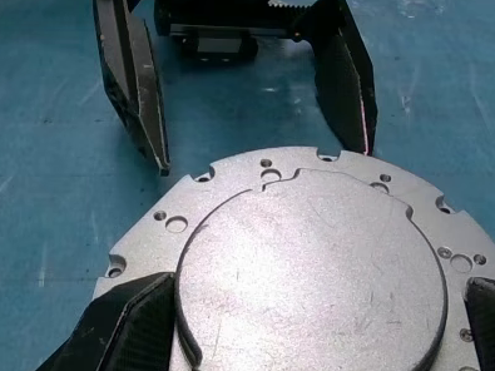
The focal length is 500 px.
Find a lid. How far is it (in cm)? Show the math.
Position in the image: (313, 300)
Edges: (188, 346), (436, 257)
Span in pixels = √((436 − 188)² + (346 − 257)²) = 263 px
True span ≈ 5.3 cm
Distance = focal length × true span ÷ span in pixels = 500 × 5.3 ÷ 263 = 10.1 cm
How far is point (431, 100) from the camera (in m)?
0.22
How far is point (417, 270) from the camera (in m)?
0.10
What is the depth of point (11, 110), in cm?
20.9
